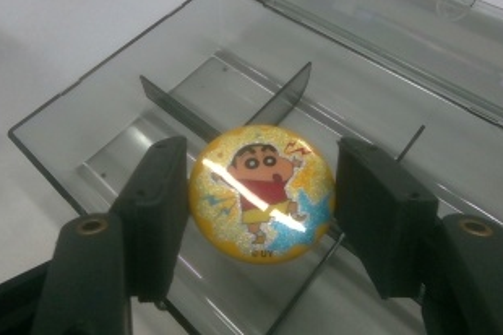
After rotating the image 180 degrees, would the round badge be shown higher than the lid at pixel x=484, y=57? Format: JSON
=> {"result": "yes"}
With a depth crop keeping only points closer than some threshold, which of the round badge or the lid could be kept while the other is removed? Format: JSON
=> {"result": "the round badge"}
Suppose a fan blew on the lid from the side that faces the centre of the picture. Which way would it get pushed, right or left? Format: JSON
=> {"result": "right"}
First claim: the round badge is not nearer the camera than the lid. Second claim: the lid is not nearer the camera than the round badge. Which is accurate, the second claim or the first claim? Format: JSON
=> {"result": "the second claim"}
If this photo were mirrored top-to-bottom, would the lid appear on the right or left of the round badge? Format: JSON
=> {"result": "right"}
